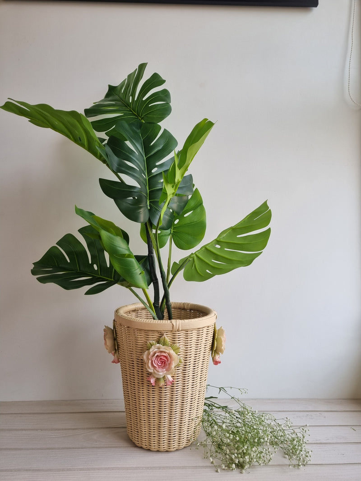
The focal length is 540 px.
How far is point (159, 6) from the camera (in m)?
1.30
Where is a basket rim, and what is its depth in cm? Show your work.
Position in the image: (166, 323)
Edges: (114, 318), (216, 318)
Span in the image = 216 − 114 = 102 px
Actual span ≈ 20.0 cm
Distance from the camera = focal length × actual span ÷ span in the image = 540 × 20.0 ÷ 102 = 105.9 cm
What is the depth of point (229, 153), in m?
1.32
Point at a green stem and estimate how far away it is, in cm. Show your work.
Position in the image: (152, 270)
Edges: (146, 222), (159, 318)
Span in the image = √((159 − 146)² + (318 − 222)²) = 97 px
Actual span ≈ 20.4 cm
Distance from the camera = focal length × actual span ÷ span in the image = 540 × 20.4 ÷ 97 = 113.6 cm
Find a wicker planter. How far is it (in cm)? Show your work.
Position in the image: (189, 377)
Edges: (160, 450), (172, 302)
Span in the image = √((172 − 160)² + (450 − 302)²) = 148 px
Actual span ≈ 29.3 cm
Distance from the camera = focal length × actual span ÷ span in the image = 540 × 29.3 ÷ 148 = 106.9 cm
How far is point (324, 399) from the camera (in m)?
1.35
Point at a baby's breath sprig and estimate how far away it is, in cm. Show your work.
Position in the image: (247, 435)
Edges: (200, 422), (309, 451)
Span in the image = √((309 − 200)² + (451 − 422)²) = 113 px
Actual span ≈ 23.1 cm
Distance from the camera = focal length × actual span ÷ span in the image = 540 × 23.1 ÷ 113 = 110.4 cm
